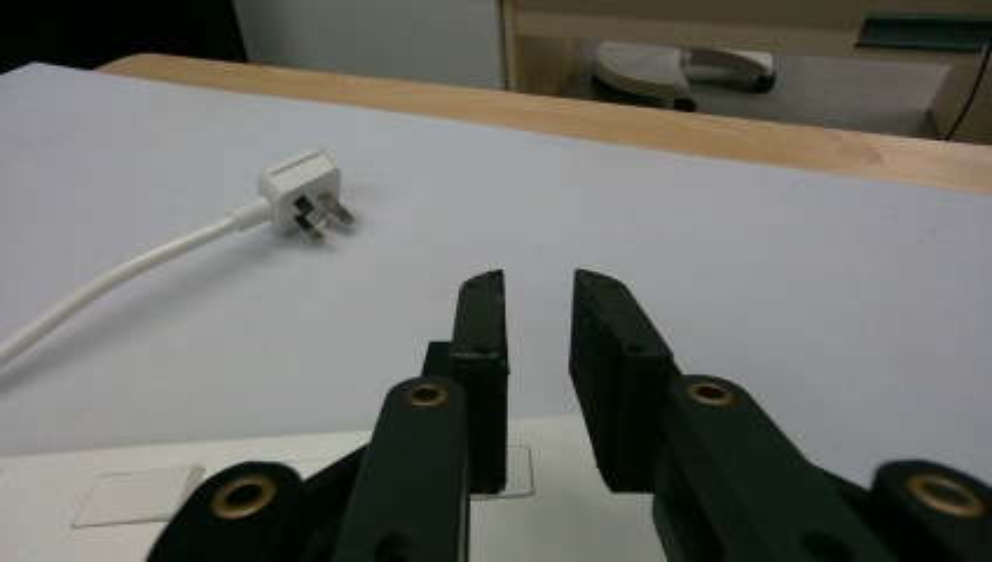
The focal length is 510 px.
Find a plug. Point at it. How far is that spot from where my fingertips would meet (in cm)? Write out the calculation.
Where the fingertips would meet: pixel (535, 310), depth ≈ 11.2 cm
Plug: pixel (300, 181), depth ≈ 23.1 cm
Forward = object depth − fingertip depth = 23.1 − 11.2 = 11.9 cm
Right of the fingertips ≈ -9.7 cm
Down from the fingertips ≈ -5.2 cm
Distance = √(forward² + right² + down²) = √(11.9² + (-9.7)² + (-5.2)²) = 16.2 cm
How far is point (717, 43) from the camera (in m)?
1.158
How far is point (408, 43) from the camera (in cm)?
136.1
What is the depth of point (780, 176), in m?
0.260
